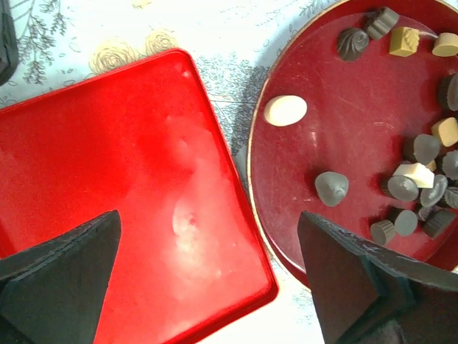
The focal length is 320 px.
### Measured only along the gripper's pointing direction, how far away from the fingertips is the flat red lid at (85, 170) (cm)?
~9.1 centimetres

### Does the flat red lid at (85, 170) appear on the left or right relative to the tool tip?
Left

